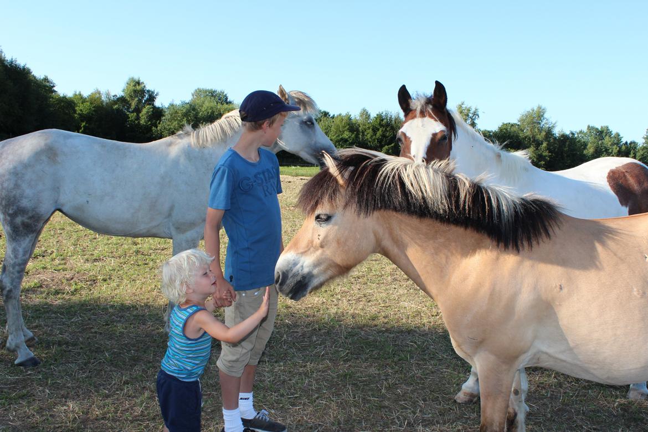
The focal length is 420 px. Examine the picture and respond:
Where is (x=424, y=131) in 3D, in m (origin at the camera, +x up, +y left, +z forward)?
(0.71, -0.84, 3.51)

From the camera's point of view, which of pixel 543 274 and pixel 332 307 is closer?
pixel 543 274

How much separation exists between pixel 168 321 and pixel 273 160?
7.90 feet

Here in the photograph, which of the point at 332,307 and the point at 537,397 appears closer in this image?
the point at 537,397

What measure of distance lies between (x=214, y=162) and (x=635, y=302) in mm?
3693

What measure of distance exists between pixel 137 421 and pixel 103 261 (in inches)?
168

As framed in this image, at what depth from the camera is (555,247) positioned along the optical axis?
2.04m

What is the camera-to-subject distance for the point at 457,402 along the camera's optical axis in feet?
10.4

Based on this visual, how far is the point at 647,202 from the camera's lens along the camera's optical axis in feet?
12.6

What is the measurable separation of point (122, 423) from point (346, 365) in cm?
180

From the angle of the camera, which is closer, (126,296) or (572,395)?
(572,395)

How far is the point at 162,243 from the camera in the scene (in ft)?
24.7

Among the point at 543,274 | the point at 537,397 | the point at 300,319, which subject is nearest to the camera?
the point at 543,274

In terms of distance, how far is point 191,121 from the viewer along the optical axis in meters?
37.4

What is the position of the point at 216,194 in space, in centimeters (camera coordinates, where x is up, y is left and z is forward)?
(11, 57, 223)

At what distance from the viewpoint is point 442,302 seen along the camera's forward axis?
2.18 meters

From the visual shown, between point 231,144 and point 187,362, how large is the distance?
2.88m

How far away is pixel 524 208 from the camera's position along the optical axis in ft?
6.98

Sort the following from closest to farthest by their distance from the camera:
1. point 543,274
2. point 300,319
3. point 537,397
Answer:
point 543,274 < point 537,397 < point 300,319

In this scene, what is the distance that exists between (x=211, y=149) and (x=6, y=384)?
2662 mm

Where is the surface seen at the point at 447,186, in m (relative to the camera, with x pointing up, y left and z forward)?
(0.15, -0.62, 2.10)

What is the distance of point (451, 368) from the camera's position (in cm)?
368

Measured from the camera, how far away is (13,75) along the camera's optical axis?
2852cm
